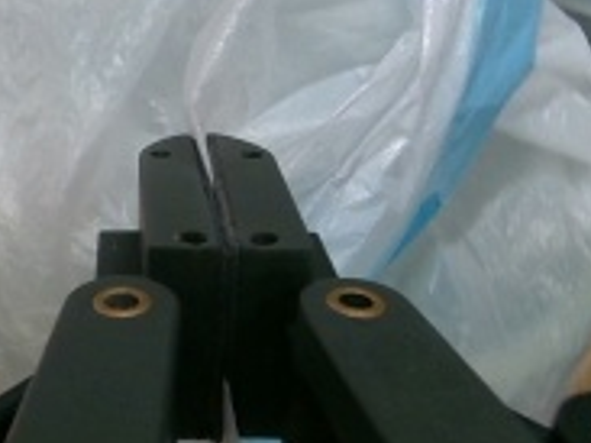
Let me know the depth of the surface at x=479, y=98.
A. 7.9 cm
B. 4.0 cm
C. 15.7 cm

C

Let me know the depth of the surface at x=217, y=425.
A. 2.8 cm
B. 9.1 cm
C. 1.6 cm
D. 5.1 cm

B

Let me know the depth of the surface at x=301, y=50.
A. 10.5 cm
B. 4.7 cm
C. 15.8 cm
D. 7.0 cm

C

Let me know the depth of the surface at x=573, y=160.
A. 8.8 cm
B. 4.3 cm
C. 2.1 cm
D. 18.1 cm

D

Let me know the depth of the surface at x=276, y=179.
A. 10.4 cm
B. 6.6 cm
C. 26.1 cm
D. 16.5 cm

A

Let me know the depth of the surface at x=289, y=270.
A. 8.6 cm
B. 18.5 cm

A

